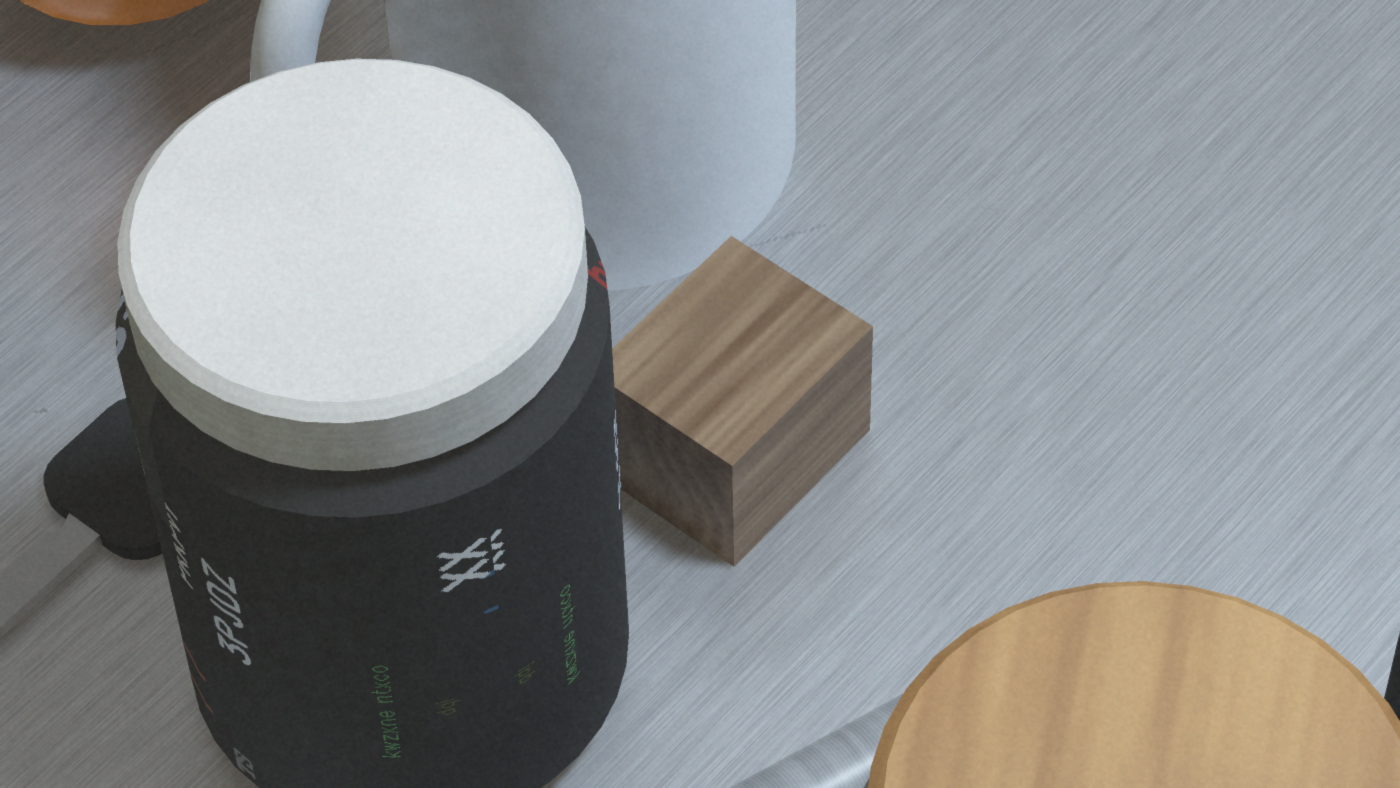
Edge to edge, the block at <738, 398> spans 4.6 cm.
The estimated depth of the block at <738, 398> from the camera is 61.2 cm.
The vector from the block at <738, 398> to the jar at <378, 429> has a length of 11.1 cm.
